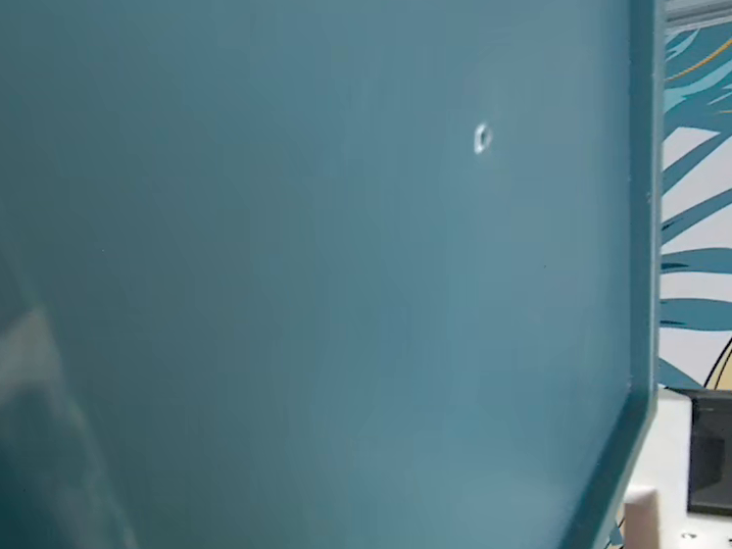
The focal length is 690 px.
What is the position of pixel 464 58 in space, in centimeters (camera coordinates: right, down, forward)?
(1.1, -2.6, 10.6)

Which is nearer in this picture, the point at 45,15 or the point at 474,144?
the point at 45,15

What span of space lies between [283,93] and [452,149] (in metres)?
0.04

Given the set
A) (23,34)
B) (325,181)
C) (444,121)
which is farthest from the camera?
(444,121)

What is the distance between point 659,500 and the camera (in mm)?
237

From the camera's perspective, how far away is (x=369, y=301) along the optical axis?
0.09 meters

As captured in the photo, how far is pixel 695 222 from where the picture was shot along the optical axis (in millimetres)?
714

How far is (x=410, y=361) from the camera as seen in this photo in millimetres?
96

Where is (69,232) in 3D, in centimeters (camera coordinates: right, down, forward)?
(-2.1, -0.3, 4.7)

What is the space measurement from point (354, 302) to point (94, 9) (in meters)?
0.04

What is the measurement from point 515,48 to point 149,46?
8.0cm

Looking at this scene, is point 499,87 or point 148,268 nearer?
point 148,268

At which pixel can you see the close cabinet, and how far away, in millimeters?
[232,209], 62 millimeters

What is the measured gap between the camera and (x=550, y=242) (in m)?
0.16

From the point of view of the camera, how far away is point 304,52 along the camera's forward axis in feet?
0.23

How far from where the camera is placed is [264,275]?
66mm

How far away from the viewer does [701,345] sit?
68.7 centimetres
